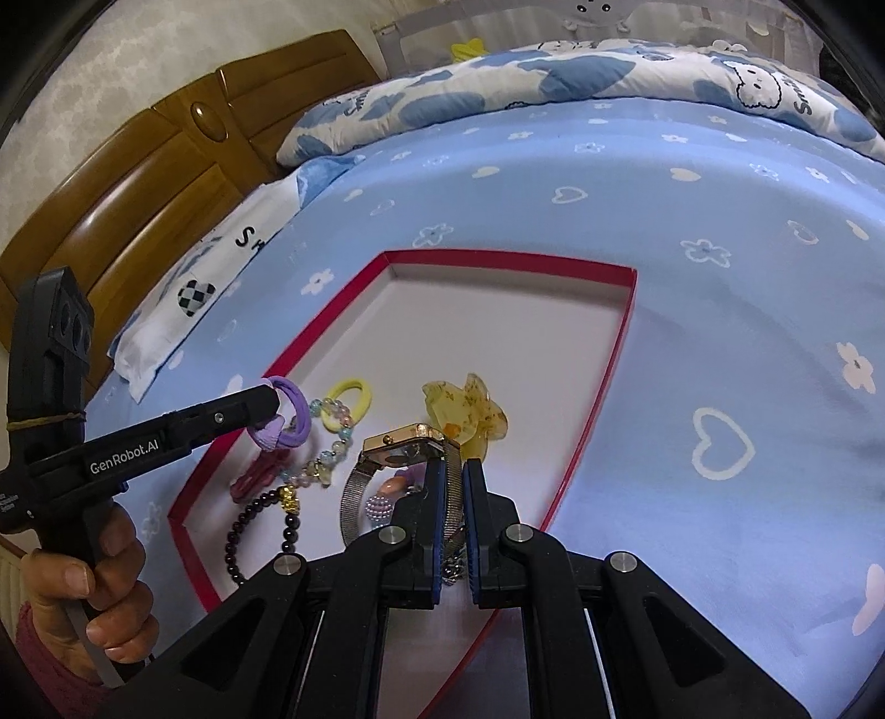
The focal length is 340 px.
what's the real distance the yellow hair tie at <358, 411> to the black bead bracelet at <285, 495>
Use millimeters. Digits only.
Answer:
69
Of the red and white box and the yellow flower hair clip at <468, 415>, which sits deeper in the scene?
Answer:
red and white box
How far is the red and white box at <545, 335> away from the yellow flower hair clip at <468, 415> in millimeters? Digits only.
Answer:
77
